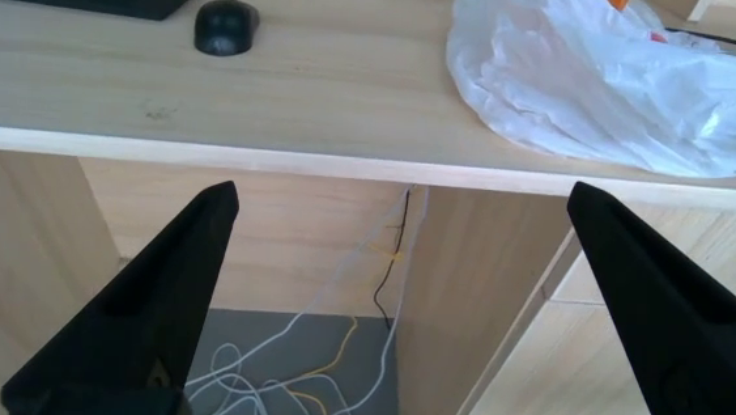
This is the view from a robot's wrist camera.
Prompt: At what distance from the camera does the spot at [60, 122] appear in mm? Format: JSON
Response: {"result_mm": 289}

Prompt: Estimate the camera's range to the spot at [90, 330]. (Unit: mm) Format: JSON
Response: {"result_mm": 74}

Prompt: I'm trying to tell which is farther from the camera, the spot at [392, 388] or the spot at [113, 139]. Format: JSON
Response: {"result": "spot at [392, 388]"}

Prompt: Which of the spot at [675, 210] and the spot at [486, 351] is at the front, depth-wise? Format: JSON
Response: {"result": "spot at [675, 210]"}

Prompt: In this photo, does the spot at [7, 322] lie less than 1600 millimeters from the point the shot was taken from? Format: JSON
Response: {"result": true}

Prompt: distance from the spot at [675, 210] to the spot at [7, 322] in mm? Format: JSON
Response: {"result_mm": 958}

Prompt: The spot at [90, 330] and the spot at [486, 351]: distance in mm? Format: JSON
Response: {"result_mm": 537}

